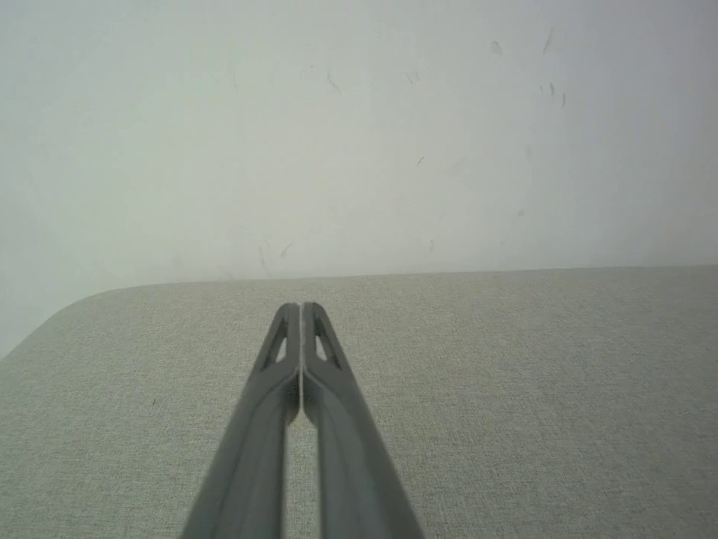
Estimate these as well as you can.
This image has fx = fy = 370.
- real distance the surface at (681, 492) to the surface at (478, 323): 17.4 centimetres
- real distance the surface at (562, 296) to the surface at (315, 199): 31.7 centimetres
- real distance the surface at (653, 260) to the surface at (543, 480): 56.2 centimetres
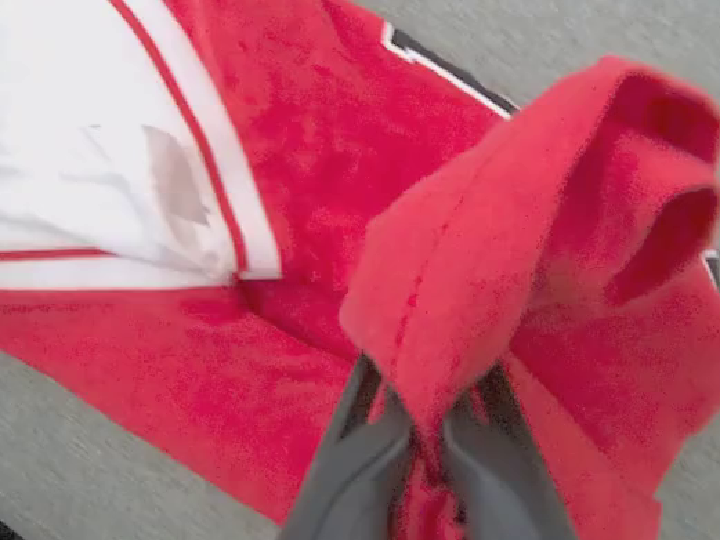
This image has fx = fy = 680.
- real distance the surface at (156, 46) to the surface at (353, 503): 18.3 centimetres
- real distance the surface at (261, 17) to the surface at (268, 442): 13.2 centimetres
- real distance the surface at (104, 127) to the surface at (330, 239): 7.7 centimetres
